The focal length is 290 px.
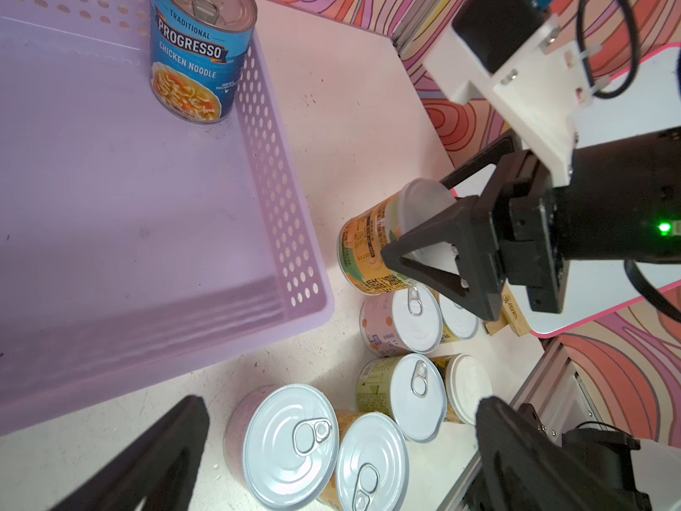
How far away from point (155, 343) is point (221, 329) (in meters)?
0.05

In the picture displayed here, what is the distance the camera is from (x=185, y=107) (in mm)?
294

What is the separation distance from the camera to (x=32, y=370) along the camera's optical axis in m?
0.19

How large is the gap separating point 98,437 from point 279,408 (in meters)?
0.12

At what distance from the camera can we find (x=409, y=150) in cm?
52.6

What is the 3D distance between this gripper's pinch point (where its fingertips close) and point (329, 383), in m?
0.22

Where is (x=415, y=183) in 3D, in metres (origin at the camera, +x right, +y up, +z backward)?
(0.056, 0.050, -0.211)

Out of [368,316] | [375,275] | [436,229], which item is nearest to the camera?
[436,229]

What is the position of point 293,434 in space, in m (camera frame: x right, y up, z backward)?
(-0.034, -0.122, -0.211)

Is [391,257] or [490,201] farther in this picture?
[391,257]

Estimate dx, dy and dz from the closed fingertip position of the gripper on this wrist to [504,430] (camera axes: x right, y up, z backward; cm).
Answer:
(4.6, 0.3, 1.5)

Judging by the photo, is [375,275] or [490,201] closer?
[490,201]

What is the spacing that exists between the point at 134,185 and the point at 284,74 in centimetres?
26.9

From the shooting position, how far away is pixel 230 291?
10.87 inches

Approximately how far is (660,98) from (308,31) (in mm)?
525

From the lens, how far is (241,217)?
30.7cm

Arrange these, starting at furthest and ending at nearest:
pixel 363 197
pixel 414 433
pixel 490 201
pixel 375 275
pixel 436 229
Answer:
pixel 363 197 > pixel 414 433 > pixel 375 275 > pixel 436 229 > pixel 490 201

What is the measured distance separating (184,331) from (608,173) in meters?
0.30

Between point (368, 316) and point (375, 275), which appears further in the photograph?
point (368, 316)

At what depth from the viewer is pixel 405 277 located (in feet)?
0.70

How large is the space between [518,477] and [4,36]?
444 millimetres

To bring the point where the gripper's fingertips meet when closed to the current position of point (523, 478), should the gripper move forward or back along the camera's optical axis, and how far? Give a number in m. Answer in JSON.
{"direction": "back", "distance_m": 0.022}

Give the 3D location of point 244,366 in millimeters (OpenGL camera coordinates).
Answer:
(-88, -95, -263)

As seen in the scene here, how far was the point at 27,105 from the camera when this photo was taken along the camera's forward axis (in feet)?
0.78

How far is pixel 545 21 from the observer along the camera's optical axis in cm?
11.3

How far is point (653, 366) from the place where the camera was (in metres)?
0.49

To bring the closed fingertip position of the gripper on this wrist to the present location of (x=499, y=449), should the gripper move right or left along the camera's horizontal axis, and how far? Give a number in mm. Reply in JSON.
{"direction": "right", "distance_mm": 46}
